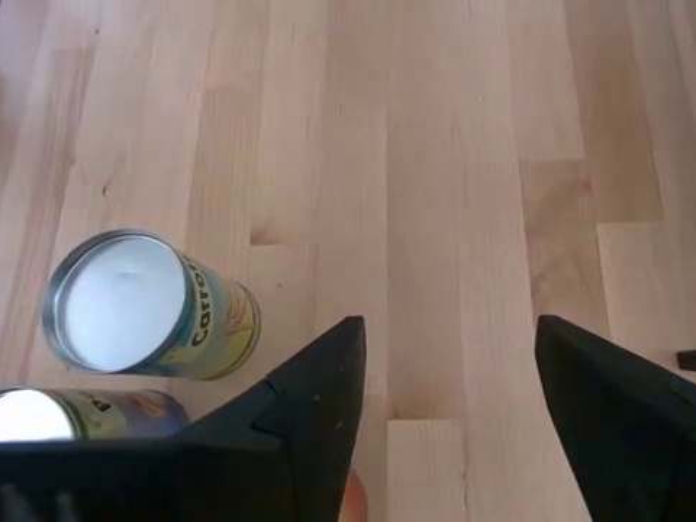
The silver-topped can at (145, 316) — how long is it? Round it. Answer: It's about 4 inches long.
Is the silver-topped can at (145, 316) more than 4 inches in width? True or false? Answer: false
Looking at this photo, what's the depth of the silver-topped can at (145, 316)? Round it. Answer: I'd say 8 inches.
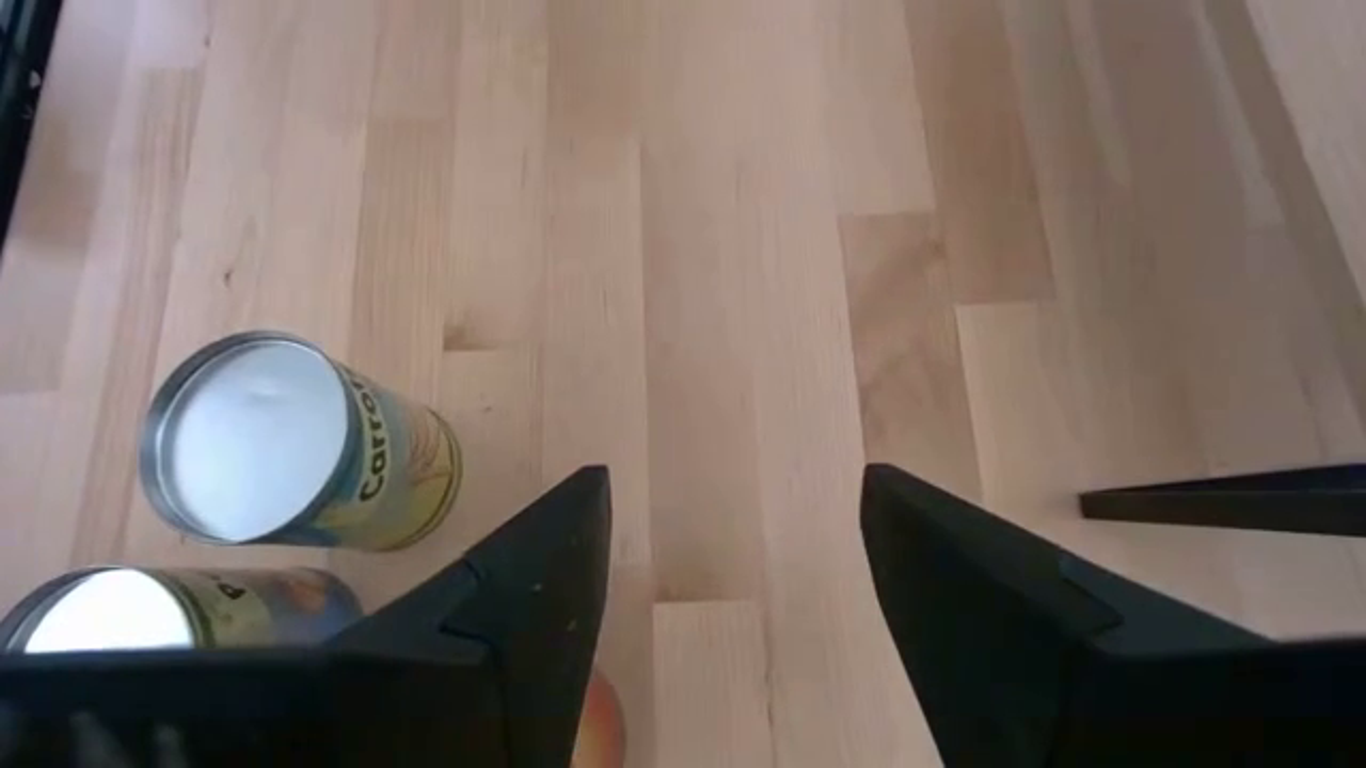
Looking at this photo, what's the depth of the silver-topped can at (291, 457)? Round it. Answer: I'd say 8 inches.
